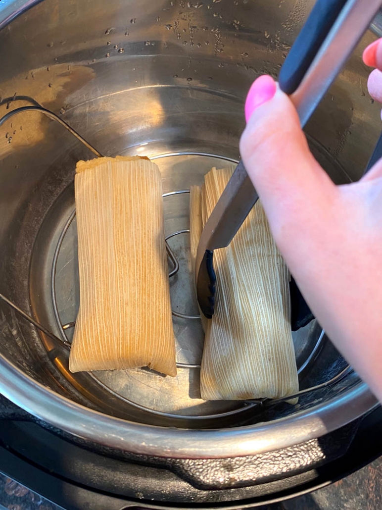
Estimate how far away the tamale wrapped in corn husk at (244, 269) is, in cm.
24.9
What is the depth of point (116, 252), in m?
0.25
